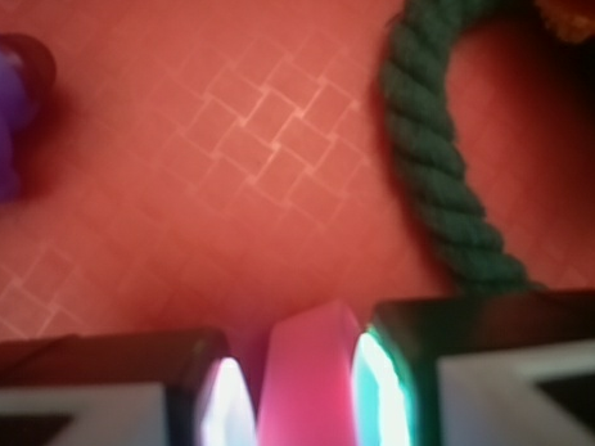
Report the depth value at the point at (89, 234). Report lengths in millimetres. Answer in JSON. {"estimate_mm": 79}
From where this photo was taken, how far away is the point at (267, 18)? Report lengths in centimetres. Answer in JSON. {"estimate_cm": 8.5}
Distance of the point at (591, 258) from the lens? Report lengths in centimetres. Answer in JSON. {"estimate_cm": 9.0}
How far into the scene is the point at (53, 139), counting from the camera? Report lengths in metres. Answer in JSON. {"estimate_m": 0.079}
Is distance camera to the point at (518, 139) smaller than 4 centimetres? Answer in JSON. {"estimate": false}
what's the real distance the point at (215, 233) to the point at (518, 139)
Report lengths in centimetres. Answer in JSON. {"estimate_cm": 6.7}
